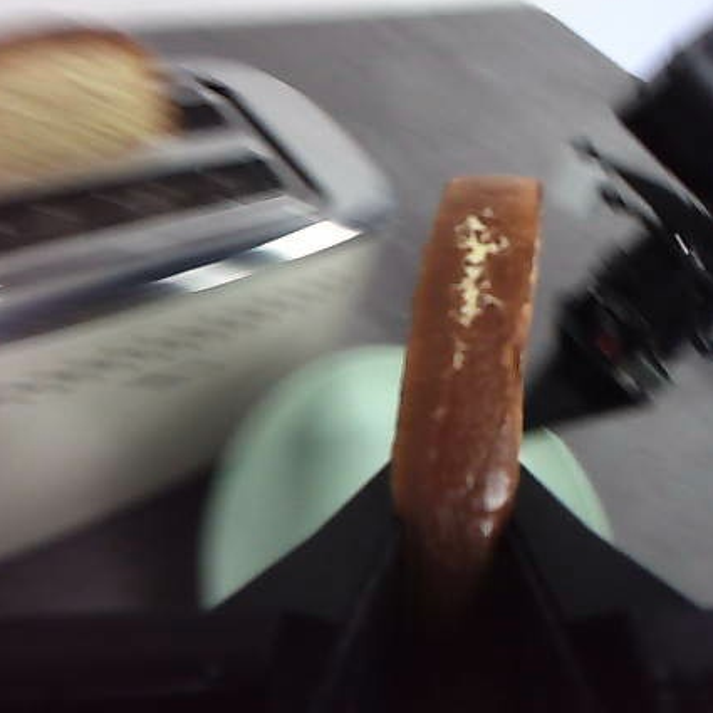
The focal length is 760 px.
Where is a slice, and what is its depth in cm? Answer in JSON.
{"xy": [29, 109], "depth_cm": 33.1}
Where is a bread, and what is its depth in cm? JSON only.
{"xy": [463, 344], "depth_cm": 9.9}
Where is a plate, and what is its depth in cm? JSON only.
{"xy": [289, 478], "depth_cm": 39.5}
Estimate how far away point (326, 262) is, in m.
0.366
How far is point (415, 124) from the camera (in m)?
0.821
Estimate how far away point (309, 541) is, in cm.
9.5
